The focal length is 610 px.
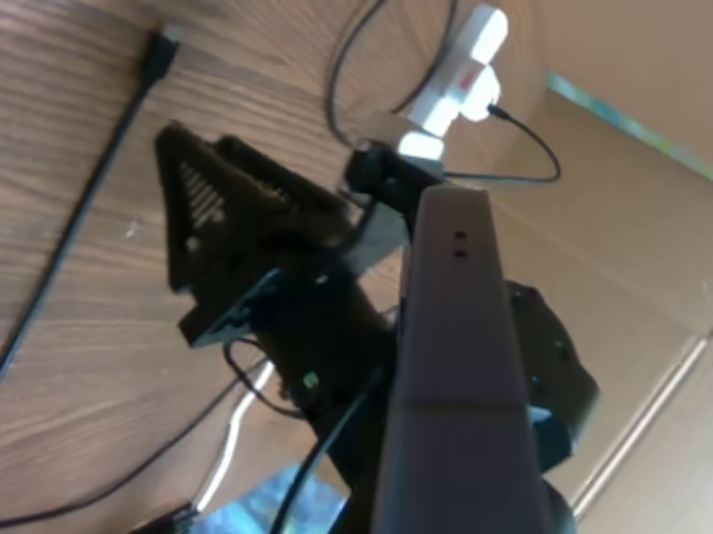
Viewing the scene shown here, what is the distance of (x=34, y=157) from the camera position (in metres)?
0.299

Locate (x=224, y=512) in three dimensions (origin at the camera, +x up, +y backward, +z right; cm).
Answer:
(-47.8, -118.8, -25.3)

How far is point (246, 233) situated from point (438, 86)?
1.298 ft

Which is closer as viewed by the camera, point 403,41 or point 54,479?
point 54,479

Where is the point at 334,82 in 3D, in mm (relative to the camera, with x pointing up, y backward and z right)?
(139, -464, -15)

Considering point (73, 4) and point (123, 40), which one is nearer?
point (73, 4)

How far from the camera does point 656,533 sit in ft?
3.029

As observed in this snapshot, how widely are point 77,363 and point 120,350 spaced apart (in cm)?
3.5

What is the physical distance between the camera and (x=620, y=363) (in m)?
0.952

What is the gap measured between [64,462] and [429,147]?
378 millimetres

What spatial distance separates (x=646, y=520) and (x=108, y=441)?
0.839 m

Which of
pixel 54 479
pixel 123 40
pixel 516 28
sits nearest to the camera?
pixel 123 40

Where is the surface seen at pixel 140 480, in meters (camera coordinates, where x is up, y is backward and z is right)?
(-0.206, -0.595, -0.205)

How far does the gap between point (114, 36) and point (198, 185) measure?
3.09 inches

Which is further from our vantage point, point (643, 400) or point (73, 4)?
point (643, 400)

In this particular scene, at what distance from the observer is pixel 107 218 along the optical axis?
1.182ft

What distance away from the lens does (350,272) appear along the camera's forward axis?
0.296 metres

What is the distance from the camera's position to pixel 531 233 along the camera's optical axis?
1.015 meters

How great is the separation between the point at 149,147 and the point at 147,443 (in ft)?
1.041

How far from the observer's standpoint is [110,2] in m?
0.285

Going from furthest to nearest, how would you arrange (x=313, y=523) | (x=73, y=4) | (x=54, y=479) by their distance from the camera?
(x=313, y=523) → (x=54, y=479) → (x=73, y=4)

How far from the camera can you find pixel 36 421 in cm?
41.6

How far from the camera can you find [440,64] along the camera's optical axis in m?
0.603
